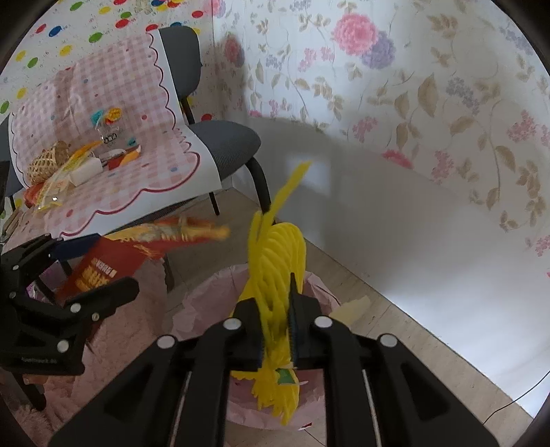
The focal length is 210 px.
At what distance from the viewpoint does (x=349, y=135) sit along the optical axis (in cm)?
43.7

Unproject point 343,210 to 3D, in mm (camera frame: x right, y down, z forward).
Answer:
(196, -62, 573)

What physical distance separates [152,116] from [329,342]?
2.044 ft

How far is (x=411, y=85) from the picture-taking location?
25.9cm

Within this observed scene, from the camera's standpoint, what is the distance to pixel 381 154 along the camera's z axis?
15.67 inches

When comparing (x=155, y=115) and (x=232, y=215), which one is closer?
(x=155, y=115)

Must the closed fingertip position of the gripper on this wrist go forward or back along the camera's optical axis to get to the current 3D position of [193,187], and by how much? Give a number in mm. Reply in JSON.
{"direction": "forward", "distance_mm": 122}

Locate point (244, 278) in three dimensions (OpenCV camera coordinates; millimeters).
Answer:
(-53, 82, 372)

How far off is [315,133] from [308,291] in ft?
1.33

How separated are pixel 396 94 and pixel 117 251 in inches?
19.19

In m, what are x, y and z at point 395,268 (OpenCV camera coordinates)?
(0.334, 0.099, 0.509)

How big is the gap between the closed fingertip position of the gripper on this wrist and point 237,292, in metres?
0.28

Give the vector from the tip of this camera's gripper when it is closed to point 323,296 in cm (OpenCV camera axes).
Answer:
(7.5, 6.4, 18.5)

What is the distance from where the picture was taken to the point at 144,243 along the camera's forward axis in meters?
0.15

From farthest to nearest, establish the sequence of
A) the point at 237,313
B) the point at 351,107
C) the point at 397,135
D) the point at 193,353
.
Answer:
the point at 351,107 > the point at 397,135 > the point at 237,313 > the point at 193,353

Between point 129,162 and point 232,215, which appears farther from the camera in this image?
point 232,215

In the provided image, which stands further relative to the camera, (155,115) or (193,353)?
(155,115)

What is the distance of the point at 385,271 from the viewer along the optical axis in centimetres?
54.7

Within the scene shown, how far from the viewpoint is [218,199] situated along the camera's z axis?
101.2 cm

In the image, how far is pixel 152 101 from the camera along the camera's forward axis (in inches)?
16.49

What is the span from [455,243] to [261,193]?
1.378 feet

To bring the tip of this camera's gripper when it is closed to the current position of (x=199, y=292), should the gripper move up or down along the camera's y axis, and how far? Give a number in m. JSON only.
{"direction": "down", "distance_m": 0.065}

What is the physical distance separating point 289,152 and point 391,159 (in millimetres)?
333

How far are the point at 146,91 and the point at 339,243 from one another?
2.417ft

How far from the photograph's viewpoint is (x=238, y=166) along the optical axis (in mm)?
289

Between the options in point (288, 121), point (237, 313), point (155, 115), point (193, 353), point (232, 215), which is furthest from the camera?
point (232, 215)

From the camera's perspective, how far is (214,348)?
0.205ft
